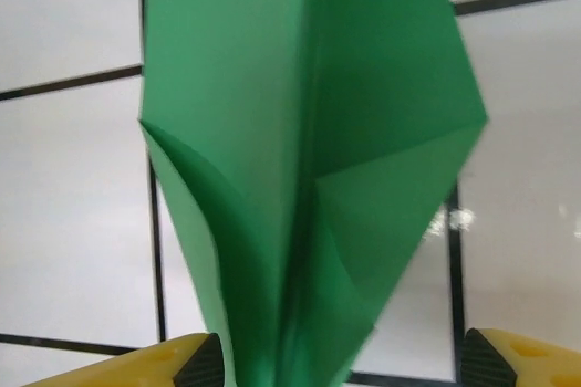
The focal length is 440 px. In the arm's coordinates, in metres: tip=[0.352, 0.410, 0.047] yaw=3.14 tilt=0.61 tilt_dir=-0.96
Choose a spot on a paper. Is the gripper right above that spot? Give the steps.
Paper: at (300, 144)
Where the gripper would land: (384, 316)
Offset right in the image ~ -0.023 m
Offset up in the image ~ 0.050 m
Image right, in the arm's axes = (cos(yaw), sin(yaw)) = (cos(3.14), sin(3.14)) = (-1.000, 0.002)
Image up, in the arm's axes = (-sin(yaw), cos(yaw)) = (-0.002, -1.000)
Move = offset right * image right + offset up * image up = -0.023 * (-1.000, 0.002) + 0.050 * (-0.002, -1.000) = (0.023, -0.050) m
Goal = tip + move = (0.352, 0.410) + (0.023, -0.050) = (0.375, 0.360) m
Length of the move = sqrt(0.023**2 + (-0.050)**2) = 0.055 m
Lined up (within 0.02 m)? 0.055 >= 0.02, so no
